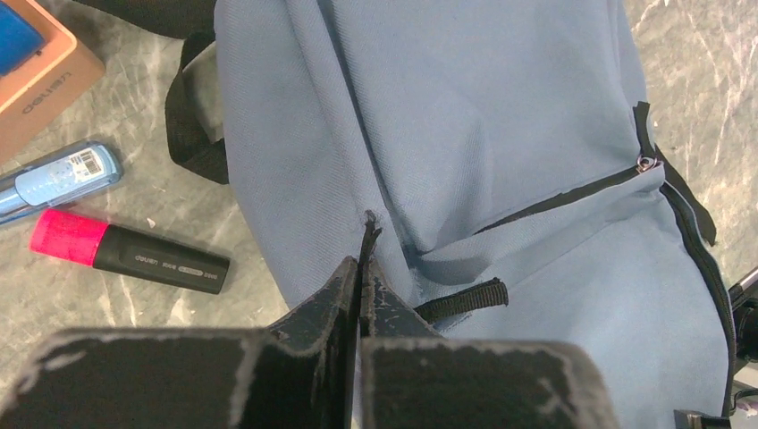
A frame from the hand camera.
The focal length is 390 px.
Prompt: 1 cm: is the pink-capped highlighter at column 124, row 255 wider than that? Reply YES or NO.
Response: YES

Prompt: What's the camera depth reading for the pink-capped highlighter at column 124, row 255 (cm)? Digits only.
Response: 22.8

